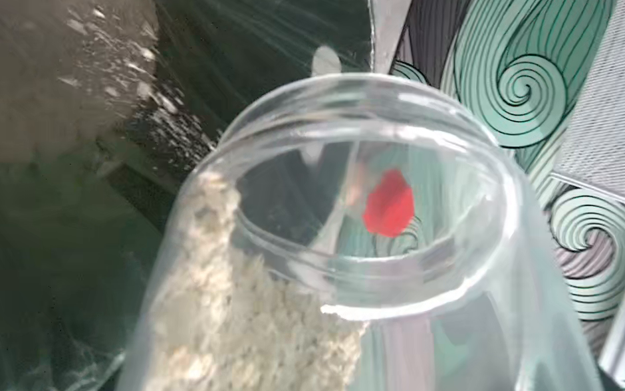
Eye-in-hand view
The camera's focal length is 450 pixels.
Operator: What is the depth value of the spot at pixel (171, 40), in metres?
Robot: About 0.335 metres from the camera.
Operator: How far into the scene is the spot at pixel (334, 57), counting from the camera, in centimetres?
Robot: It's 24.3 centimetres away.
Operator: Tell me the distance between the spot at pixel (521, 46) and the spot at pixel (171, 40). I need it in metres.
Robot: Just about 0.515 metres.
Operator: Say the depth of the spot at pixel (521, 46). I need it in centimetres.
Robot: I'd estimate 61.9 centimetres.
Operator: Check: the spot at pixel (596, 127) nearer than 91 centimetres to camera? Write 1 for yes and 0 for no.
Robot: 1
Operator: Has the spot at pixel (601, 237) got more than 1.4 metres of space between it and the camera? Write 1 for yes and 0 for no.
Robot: 0
